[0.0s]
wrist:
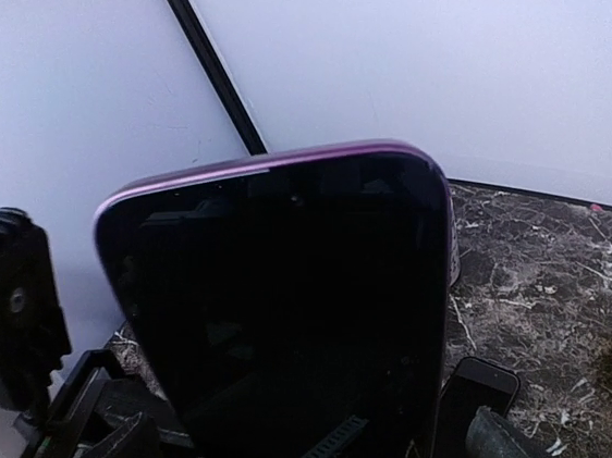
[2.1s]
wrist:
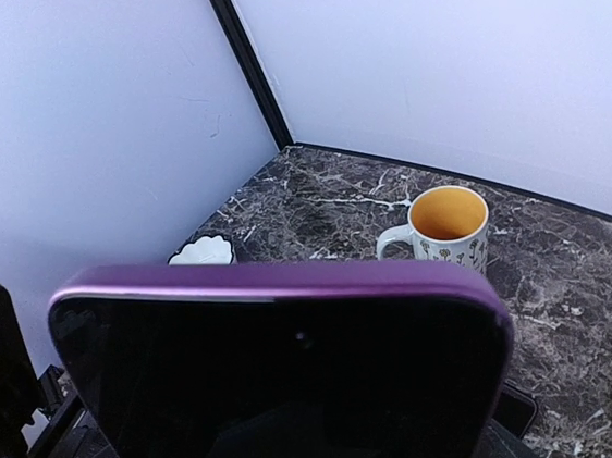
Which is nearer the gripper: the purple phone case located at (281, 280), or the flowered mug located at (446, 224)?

the purple phone case

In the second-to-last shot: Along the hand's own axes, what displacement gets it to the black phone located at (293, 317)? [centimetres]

0.5 cm to the left, 4.3 cm up, 0.0 cm back

